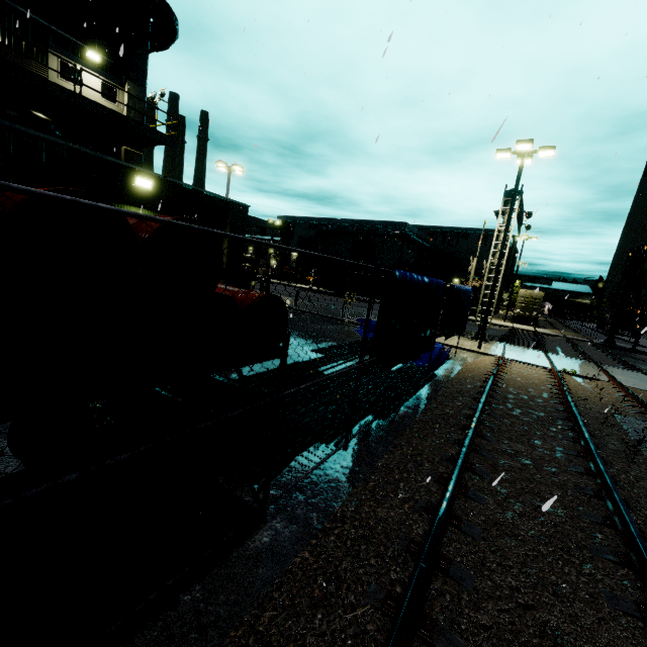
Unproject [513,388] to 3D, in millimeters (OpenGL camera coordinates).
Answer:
(6120, -2105, -10445)

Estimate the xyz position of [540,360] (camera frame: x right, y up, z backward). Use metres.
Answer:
(11.01, -1.87, -16.42)

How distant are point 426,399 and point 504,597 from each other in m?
5.70

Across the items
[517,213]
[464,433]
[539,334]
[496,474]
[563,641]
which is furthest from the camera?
[539,334]

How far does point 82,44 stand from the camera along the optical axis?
14.1 meters

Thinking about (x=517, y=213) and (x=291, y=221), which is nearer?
(x=517, y=213)

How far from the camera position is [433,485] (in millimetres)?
4691

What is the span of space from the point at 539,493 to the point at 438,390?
4.74 metres

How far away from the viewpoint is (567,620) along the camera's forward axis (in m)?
3.01

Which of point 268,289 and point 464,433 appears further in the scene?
point 268,289

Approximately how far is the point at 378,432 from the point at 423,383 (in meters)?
3.82

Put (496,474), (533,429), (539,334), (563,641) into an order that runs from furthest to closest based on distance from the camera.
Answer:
(539,334) > (533,429) > (496,474) > (563,641)

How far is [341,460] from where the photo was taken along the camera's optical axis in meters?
5.30

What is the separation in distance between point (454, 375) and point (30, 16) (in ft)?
69.5

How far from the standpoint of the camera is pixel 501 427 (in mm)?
7223

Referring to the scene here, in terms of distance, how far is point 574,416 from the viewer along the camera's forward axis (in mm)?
8320

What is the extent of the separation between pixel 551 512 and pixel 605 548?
0.64m

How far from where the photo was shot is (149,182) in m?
9.66

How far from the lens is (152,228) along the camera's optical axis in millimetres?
2002

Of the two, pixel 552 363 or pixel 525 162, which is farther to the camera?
pixel 525 162

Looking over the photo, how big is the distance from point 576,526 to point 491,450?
5.87 feet

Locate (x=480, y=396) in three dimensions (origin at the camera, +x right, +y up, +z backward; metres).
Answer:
(4.41, -2.05, -9.07)

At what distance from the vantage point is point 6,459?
4199 millimetres
